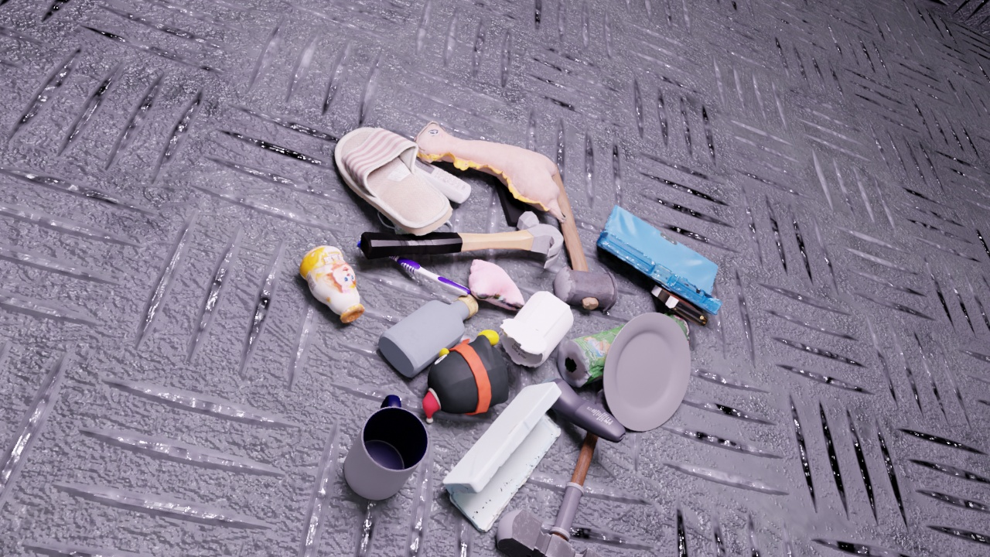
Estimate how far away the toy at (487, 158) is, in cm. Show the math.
Edge pixels: (419, 131), (558, 192)
True size across the view ≈ 25.7 cm
Size in pixels = √((558 − 419)² + (192 − 131)²) = 152 px
Focal length ≈ 710 px
Distance = focal length × true size ÷ size in pixels = 710 × 25.7 ÷ 152 = 120.0 cm
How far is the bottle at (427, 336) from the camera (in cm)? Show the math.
Edge pixels: (389, 363), (472, 296)
True size across the view ≈ 15.1 cm
Size in pixels = √((472 − 389)² + (363 − 296)²) = 107 px
Distance = focal length × true size ÷ size in pixels = 710 × 15.1 ÷ 107 = 100.2 cm
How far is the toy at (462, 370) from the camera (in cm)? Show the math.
Edge pixels: (484, 330), (484, 413)
True size across the view ≈ 11.1 cm
Size in pixels = 413 − 330 = 83 px
Distance = focal length × true size ÷ size in pixels = 710 × 11.1 ÷ 83 = 95.0 cm
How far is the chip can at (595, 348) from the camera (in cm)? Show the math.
Edge pixels: (558, 369), (688, 326)
True size across the view ≈ 21.1 cm
Size in pixels = √((688 − 558)² + (369 − 326)²) = 137 px
Distance = focal length × true size ÷ size in pixels = 710 × 21.1 ÷ 137 = 109.4 cm
